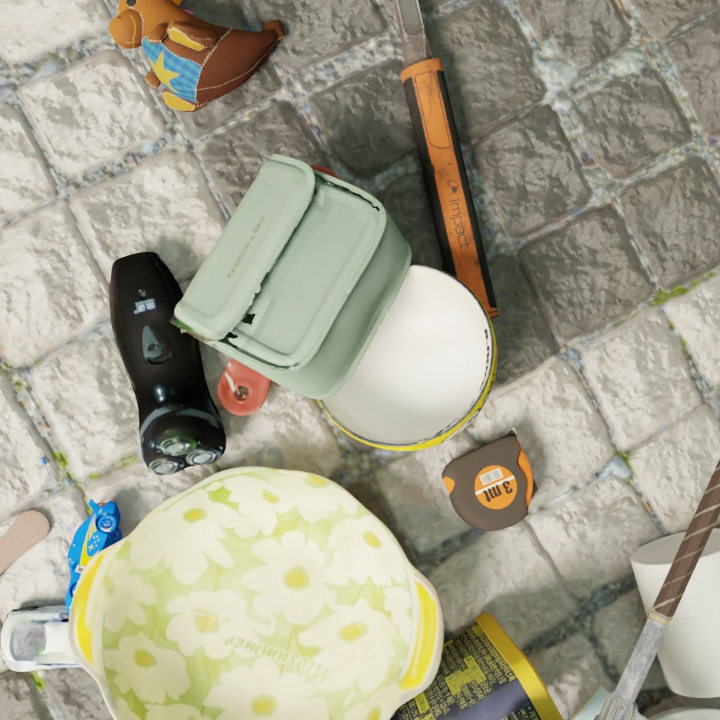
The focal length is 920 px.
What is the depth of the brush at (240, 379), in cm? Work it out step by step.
Edge pixels: (334, 174), (231, 413)
Physical size across the view ≈ 17.2 cm
Size in the image = √((334 - 231)² + (413 - 174)²) = 260 px
Depth = focal length × physical size / size in the image = 920 × 17.2 / 260 = 60.9 cm
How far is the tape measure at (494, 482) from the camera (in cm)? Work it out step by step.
Edge pixels: (450, 502), (531, 466)
Physical size across the view ≈ 6.0 cm
Size in the image = √((531 - 450)² + (502 - 466)²) = 89 px
Depth = focal length × physical size / size in the image = 920 × 6.0 / 89 = 62.0 cm
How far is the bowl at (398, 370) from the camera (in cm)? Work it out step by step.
Edge pixels: (470, 290), (363, 443)
Physical size across the view ≈ 12.0 cm
Size in the image = √((470 - 363)² + (443 - 290)²) = 187 px
Depth = focal length × physical size / size in the image = 920 × 12.0 / 187 = 59.0 cm
